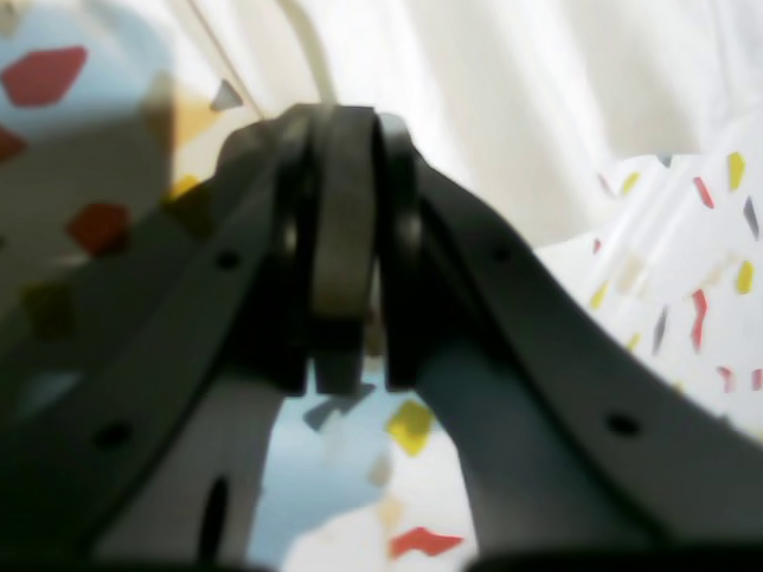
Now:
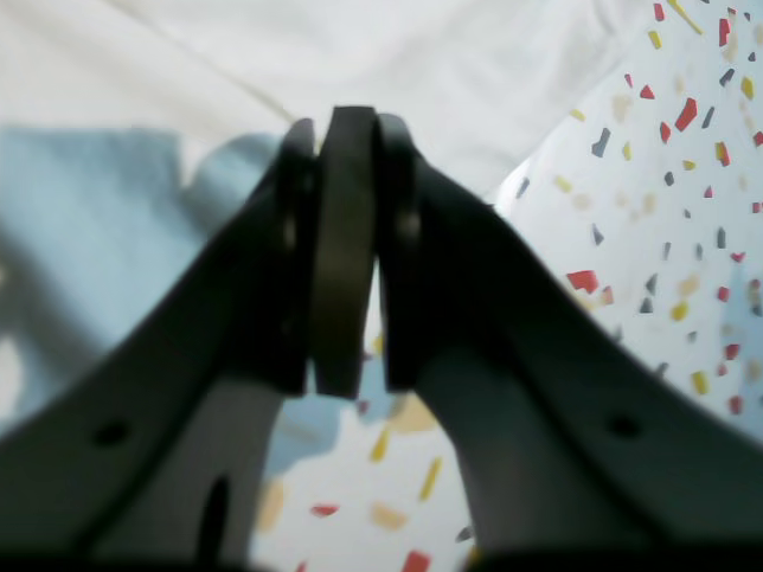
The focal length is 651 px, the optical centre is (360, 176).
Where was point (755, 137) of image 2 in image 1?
out of view
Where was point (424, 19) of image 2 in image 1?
out of view
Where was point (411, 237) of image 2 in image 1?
on the gripper
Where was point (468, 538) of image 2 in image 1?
hidden
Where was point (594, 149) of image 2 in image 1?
out of view
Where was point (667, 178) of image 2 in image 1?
out of view
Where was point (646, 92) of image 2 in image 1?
out of view
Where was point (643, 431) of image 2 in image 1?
on the gripper
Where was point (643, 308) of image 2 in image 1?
out of view
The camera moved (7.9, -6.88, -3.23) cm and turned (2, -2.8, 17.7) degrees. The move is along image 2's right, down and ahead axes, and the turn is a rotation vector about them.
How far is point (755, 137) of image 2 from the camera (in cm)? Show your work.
Match in image 1: out of view, so can't triangulate
Estimated depth ≈ 33.8 cm
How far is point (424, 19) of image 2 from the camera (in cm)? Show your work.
Match in image 1: out of view, so can't triangulate
Estimated depth ≈ 23.2 cm
